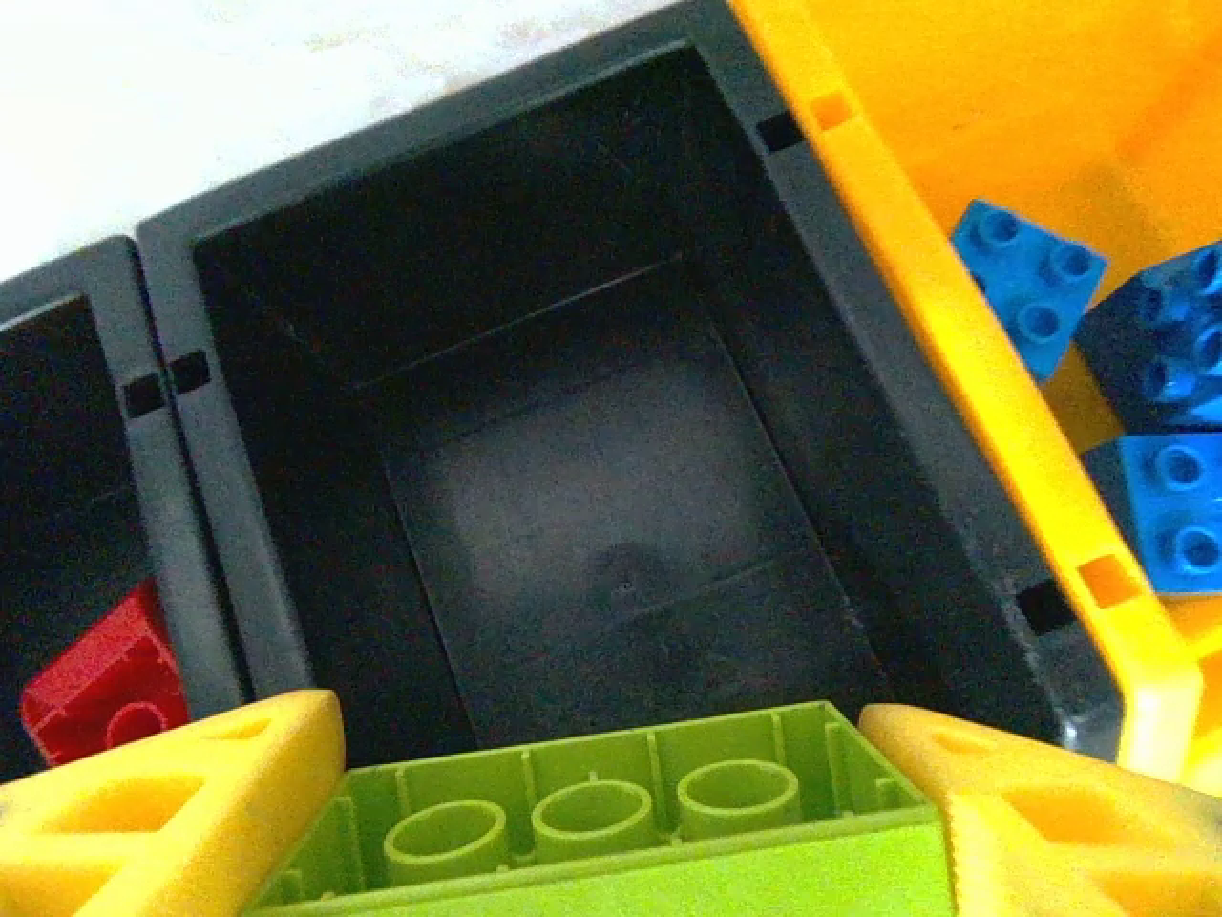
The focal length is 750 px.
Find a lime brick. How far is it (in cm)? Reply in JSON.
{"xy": [611, 849], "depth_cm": 7.1}
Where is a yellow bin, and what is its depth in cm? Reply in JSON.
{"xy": [917, 251], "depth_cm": 12.3}
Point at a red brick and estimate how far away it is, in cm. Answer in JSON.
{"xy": [105, 690], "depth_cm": 15.6}
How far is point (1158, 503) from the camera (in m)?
0.145
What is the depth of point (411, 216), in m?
0.152
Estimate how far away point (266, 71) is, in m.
0.242
